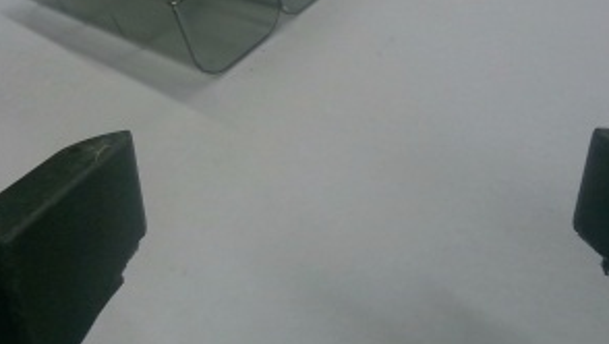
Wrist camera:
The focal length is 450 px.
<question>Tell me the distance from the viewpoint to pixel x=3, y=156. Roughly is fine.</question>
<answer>About 210 mm</answer>
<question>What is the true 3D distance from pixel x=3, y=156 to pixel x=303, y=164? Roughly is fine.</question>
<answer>About 140 mm</answer>
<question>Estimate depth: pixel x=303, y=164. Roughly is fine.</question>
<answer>About 176 mm</answer>
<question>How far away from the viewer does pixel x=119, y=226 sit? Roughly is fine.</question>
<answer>About 84 mm</answer>
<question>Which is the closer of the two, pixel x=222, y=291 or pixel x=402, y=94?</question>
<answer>Pixel x=222, y=291</answer>
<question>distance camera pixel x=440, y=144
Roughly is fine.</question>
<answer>About 172 mm</answer>
